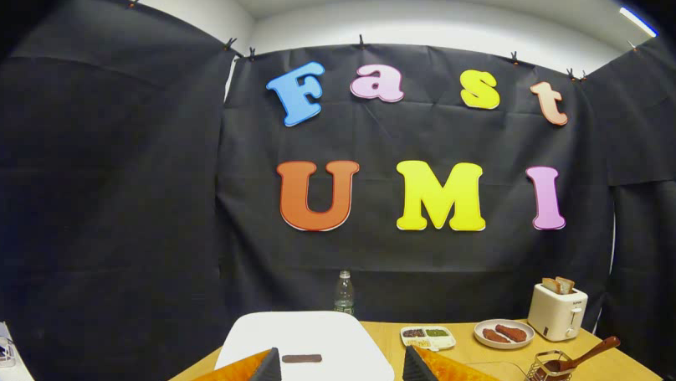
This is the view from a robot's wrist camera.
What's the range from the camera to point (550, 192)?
Point (550, 192) sits about 33.2 inches away.
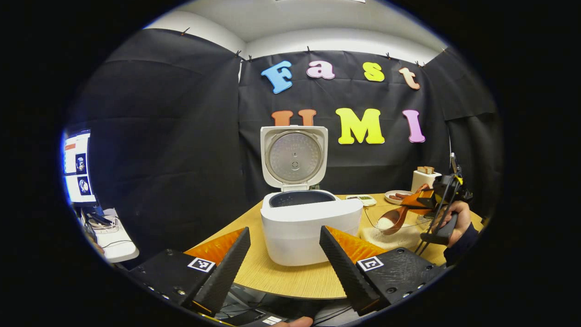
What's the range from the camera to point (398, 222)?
Point (398, 222) sits about 10.0 inches away.
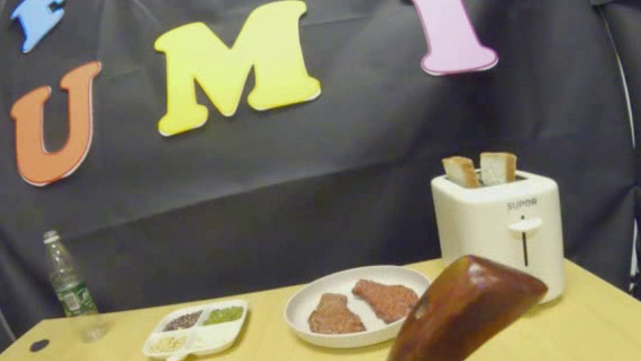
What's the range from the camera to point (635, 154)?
Point (635, 154) sits about 25.5 inches away.
